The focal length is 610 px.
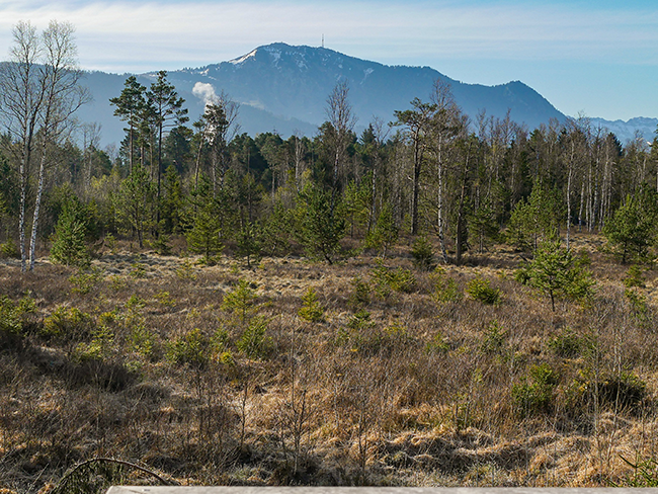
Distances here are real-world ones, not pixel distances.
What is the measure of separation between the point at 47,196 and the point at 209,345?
31.8m

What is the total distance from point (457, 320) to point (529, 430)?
250 inches

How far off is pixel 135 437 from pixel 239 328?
550 centimetres

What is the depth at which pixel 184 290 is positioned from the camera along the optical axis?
18.0 meters

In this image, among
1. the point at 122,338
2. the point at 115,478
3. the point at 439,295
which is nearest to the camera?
the point at 115,478

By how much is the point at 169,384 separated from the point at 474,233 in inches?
1021

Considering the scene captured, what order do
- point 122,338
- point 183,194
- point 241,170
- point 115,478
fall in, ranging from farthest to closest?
point 241,170 → point 183,194 → point 122,338 → point 115,478

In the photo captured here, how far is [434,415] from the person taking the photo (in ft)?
23.3

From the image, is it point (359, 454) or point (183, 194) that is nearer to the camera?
point (359, 454)

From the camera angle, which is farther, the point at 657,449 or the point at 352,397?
the point at 352,397

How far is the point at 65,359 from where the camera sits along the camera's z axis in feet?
30.8

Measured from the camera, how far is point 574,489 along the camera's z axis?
1664 millimetres

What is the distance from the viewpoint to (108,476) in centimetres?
493

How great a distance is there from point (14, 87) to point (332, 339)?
70.4 feet

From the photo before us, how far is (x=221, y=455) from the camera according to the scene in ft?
19.6

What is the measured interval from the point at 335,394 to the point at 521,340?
4630 mm

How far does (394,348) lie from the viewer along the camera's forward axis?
394 inches

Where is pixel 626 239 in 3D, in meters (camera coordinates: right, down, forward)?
(12.66, -0.31, 25.84)

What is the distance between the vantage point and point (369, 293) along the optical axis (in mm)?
16072

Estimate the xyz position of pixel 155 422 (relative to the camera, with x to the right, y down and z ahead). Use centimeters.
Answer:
(-195, 198, 680)

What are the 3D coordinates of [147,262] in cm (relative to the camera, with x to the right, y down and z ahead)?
(-783, 71, 2663)

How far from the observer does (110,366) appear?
881 centimetres

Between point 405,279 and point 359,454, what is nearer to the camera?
point 359,454
